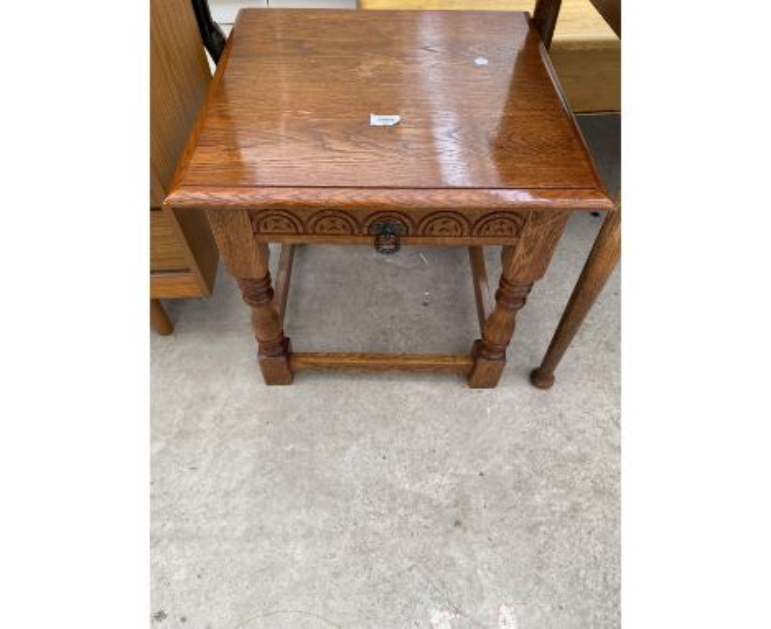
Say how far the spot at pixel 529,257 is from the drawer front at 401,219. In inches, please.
About 7.2 in, straight-line.
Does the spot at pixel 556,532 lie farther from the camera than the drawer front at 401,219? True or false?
True.
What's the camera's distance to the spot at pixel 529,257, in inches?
34.6 in or so.
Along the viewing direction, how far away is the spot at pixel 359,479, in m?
Roughly 1.074 m.
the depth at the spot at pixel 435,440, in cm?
Maybe 111.9 cm.
